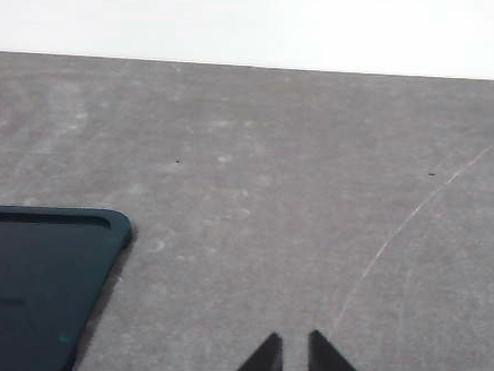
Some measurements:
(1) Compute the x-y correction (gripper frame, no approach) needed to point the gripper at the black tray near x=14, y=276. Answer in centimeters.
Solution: Move the gripper 16.6 centimetres left and 6.6 centimetres down.
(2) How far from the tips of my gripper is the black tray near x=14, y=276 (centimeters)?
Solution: The gap is 24.6 centimetres.
